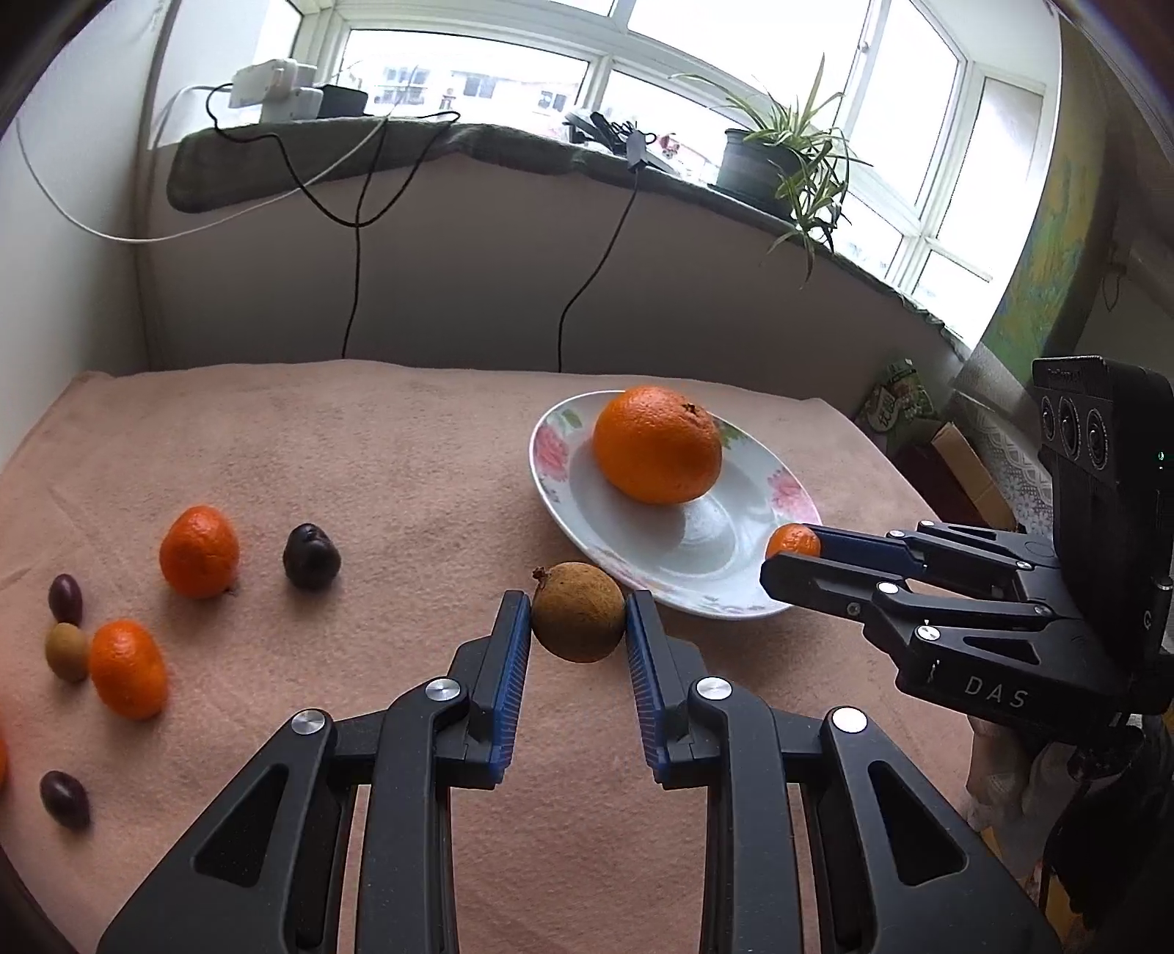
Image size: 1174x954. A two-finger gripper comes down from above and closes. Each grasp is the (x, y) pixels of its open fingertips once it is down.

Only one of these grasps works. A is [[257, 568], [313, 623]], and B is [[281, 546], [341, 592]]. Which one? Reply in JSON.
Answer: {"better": "B", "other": "slips"}

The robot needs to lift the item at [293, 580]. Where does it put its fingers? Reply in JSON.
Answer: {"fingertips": [[263, 580], [362, 551]]}

